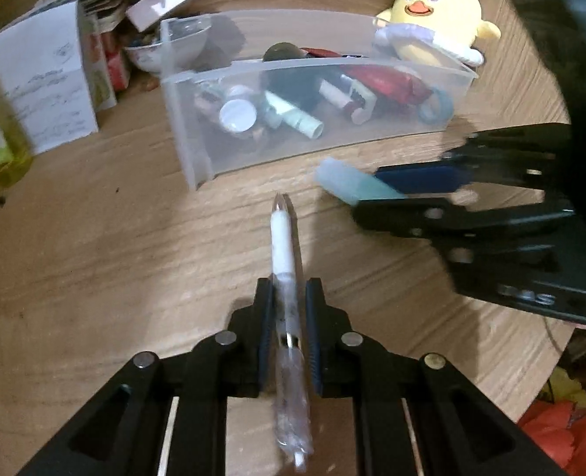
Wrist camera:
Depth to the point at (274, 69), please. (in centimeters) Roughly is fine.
12 centimeters, roughly.

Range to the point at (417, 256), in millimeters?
151 millimeters or so.

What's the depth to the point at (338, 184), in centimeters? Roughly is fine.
Roughly 15 centimeters from the viewpoint.

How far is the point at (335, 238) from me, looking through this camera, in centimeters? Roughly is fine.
15 centimeters.

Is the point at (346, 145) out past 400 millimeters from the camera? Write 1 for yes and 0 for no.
0

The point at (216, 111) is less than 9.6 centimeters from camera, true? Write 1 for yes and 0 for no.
0

